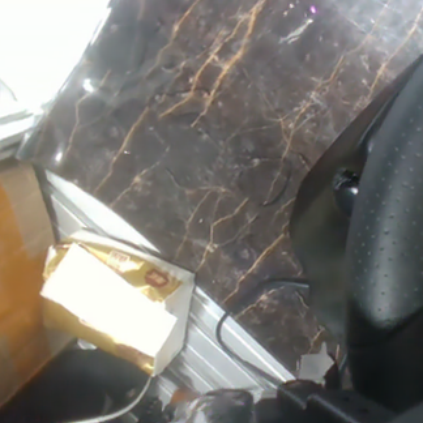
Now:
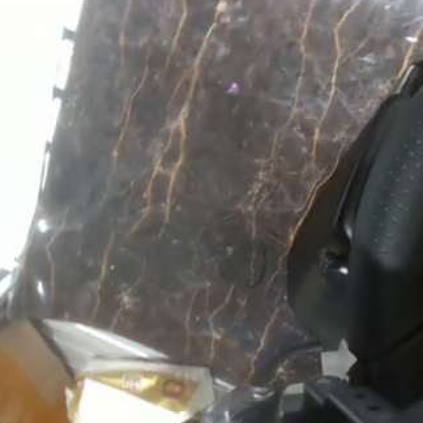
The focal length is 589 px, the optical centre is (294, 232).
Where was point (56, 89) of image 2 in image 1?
out of view
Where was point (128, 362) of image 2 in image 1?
[117, 243]
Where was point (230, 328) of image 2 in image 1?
[228, 241]
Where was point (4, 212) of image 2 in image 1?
[47, 53]
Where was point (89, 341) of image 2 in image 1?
[85, 210]
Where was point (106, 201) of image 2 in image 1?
[151, 74]
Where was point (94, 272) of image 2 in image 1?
[115, 142]
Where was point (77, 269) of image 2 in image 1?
[99, 134]
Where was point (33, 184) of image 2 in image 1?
[85, 34]
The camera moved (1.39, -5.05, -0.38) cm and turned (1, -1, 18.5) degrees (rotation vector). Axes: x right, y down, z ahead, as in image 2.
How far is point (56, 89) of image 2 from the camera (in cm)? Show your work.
Same point in image 1: out of view, so can't triangulate
Depth by eye ≈ 43.4 cm
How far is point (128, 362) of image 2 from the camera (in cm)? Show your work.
Same point in image 1: (117, 243)
Lens distortion: small
With the camera's turn undone = (117, 243) rotated by (-1, 1, -18.5) degrees = (142, 307)
Shift in y = 307 - 362 = -55 px
Pixels from centre = 307 - 232 = 75 px
Depth = (focal length * move down - pixels from centre * move ahead) / shift = (589 * (-5.05) - 75 * (-0.38)) / (-55) = (-2974.45 - (-28.5)) / (-55) = -2945.95 / (-55) = 53.6 cm
